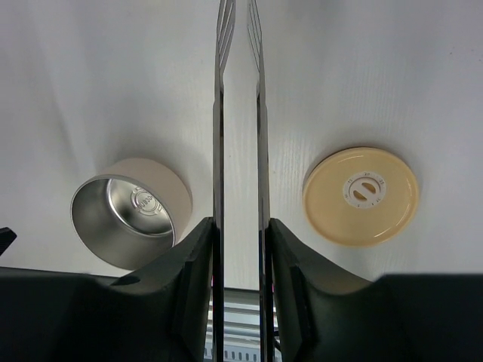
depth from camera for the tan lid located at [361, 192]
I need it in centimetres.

Around 30 centimetres.

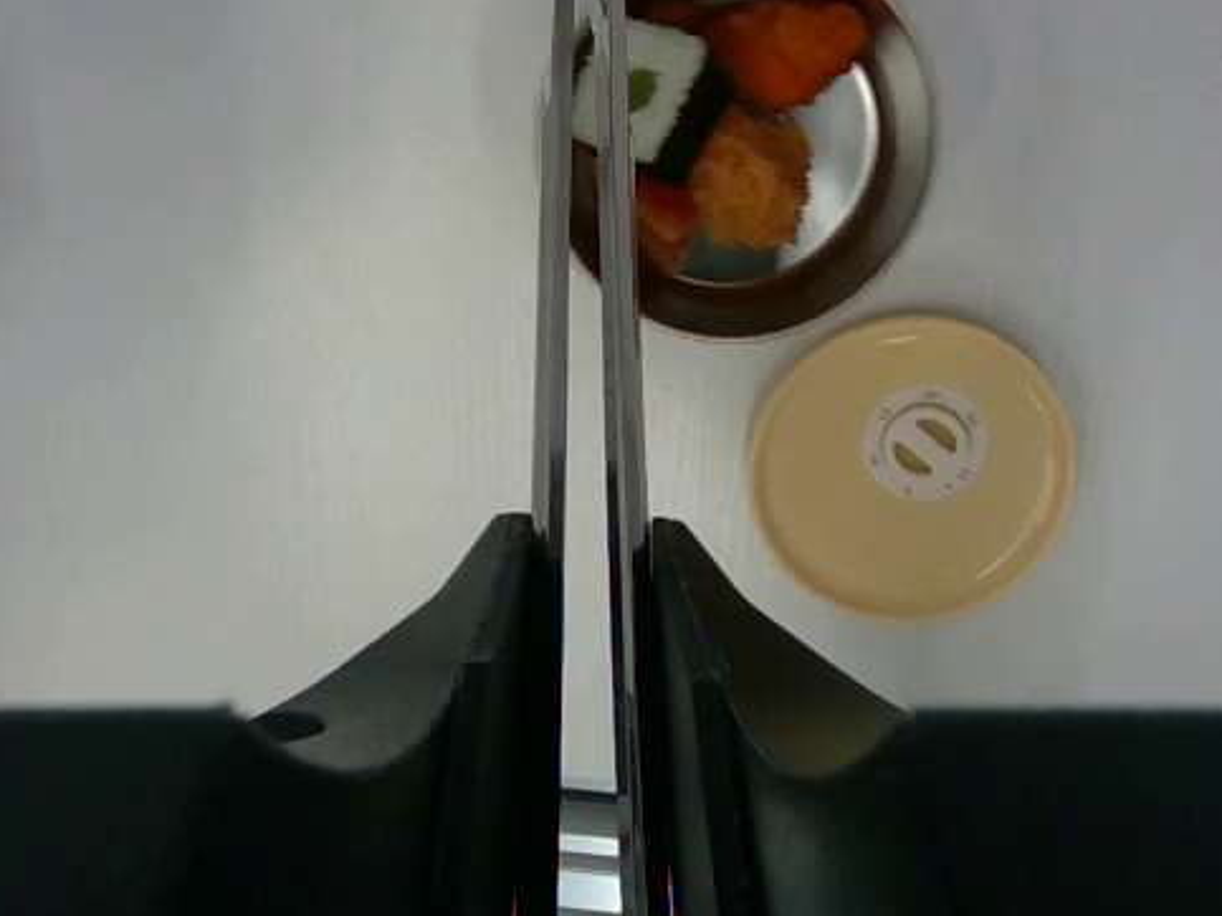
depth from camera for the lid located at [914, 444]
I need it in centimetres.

Around 35 centimetres.

